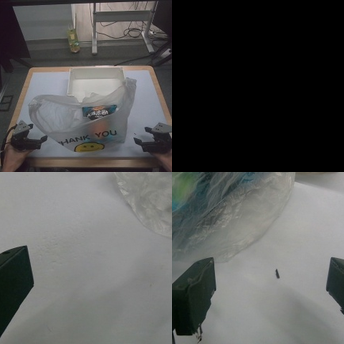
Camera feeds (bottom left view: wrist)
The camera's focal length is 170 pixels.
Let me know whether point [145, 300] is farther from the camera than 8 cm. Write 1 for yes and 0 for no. 1
